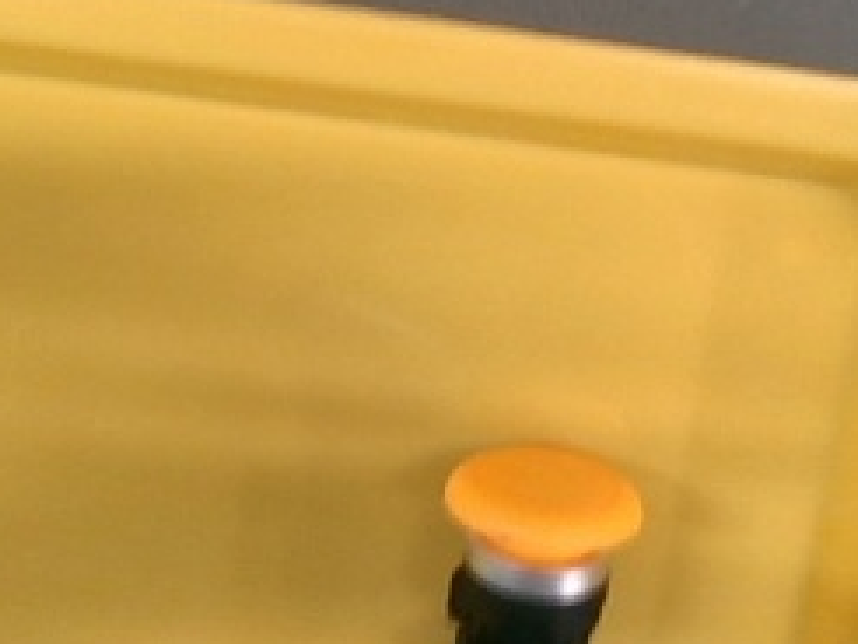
To slide the yellow tray located at (75, 316) toward the centre of the photo, which side of it should you push on, right or left?
=> left
Sorting detections by x ascending, would the yellow tray located at (75, 316) come before or after an object sitting exactly at the image centre?
=> before
